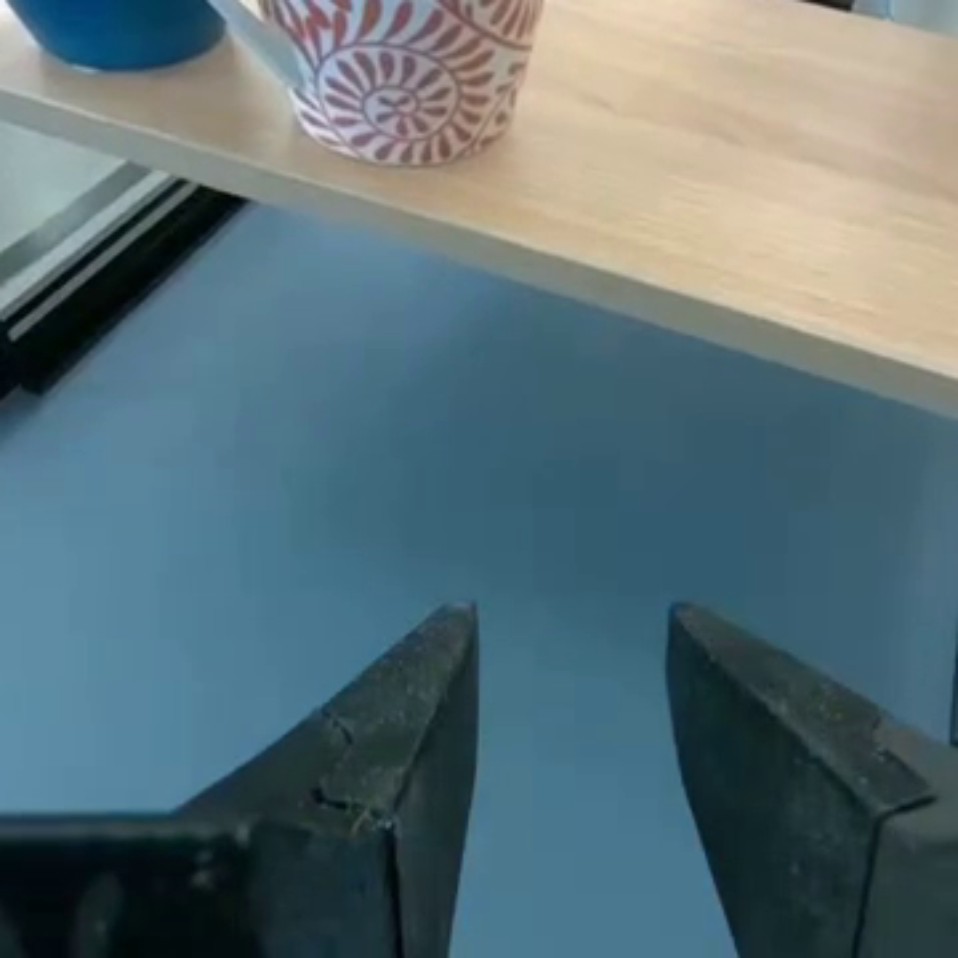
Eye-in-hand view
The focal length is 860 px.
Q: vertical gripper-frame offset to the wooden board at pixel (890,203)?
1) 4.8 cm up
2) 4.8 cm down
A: 1
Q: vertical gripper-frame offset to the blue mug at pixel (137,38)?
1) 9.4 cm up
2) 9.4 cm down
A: 1
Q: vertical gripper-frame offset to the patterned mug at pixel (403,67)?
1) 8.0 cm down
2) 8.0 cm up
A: 2
